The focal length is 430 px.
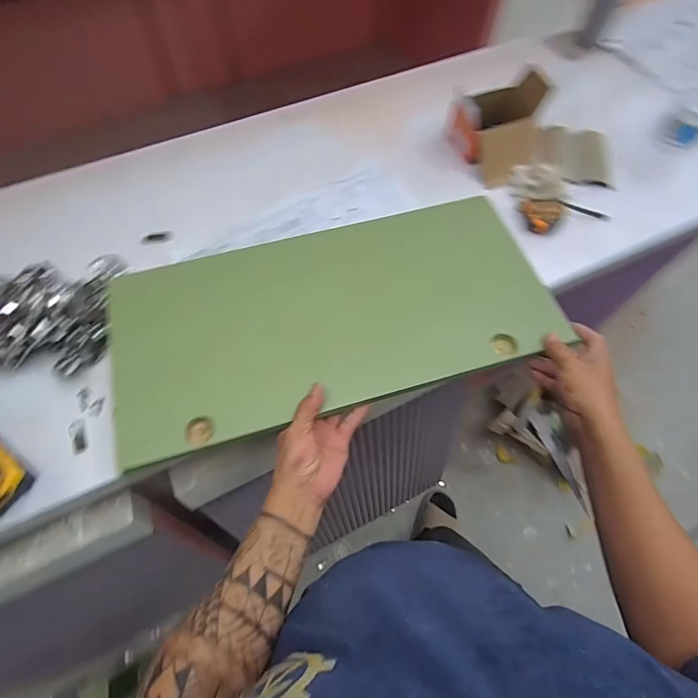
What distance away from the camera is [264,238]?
2.456 ft

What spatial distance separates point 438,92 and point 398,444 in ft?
3.173

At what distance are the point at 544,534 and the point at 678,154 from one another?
3.600 feet

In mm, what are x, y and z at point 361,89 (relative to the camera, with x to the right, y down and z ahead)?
(23, -462, 764)

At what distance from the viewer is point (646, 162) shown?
875 mm

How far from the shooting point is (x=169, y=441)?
0.678m

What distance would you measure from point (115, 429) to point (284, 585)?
0.349m

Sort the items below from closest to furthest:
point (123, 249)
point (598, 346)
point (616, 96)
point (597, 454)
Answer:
point (597, 454) < point (598, 346) < point (123, 249) < point (616, 96)

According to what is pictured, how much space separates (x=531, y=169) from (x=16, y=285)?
86.6 centimetres

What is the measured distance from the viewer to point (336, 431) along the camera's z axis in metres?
0.544

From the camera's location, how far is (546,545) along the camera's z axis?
1.343m

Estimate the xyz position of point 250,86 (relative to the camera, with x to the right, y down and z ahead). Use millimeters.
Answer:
(-552, -1467, 2403)

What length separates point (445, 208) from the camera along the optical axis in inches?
29.22

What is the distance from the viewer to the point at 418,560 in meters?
0.428

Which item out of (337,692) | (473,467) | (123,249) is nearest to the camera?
(337,692)

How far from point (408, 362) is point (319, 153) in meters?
0.428

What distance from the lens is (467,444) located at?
57.89 inches

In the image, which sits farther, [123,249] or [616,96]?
[616,96]

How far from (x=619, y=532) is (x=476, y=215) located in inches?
19.77

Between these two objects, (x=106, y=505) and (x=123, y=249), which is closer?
(x=106, y=505)

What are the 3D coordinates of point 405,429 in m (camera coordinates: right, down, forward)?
(0.178, 0.254, 1.353)

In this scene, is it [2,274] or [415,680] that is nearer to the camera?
[415,680]

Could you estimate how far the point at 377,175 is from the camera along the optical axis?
0.783 metres
